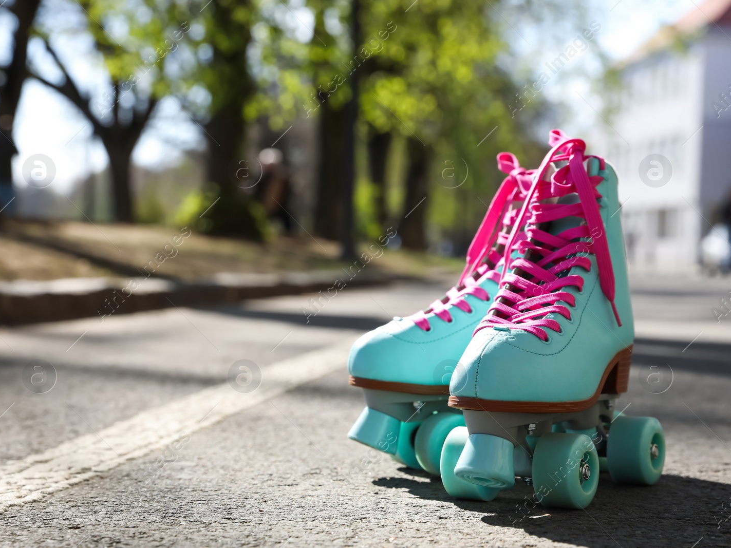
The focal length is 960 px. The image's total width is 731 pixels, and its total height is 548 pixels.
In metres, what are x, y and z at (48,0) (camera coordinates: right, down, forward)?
(-9.37, -8.08, 28.27)

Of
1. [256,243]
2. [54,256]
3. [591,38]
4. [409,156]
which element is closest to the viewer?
[54,256]

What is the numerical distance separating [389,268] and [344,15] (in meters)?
5.11

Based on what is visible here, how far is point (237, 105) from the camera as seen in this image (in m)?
18.6

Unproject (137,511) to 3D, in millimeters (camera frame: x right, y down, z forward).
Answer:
(-571, 597, 2404)

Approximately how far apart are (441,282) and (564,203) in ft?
51.8

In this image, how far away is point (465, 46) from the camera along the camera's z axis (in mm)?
20590

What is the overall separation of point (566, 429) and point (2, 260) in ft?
25.7

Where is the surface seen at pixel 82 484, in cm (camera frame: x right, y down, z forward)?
(-80, 60, 271)

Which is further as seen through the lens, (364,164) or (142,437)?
(364,164)

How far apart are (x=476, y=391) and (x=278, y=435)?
4.55 feet

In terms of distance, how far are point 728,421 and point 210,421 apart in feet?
7.06

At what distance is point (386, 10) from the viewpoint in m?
19.5

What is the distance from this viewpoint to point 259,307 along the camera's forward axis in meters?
10.7

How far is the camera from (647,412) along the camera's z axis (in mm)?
4282

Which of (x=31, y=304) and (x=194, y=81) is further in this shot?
(x=194, y=81)

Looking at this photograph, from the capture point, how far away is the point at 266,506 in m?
2.47

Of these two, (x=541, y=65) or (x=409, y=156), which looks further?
(x=409, y=156)

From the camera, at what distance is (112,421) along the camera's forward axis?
3.78 metres

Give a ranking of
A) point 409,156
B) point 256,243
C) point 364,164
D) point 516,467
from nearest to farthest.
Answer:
point 516,467
point 256,243
point 409,156
point 364,164

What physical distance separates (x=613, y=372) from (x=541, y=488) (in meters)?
0.51

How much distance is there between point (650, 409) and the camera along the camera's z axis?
435 cm

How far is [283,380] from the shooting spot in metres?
5.04
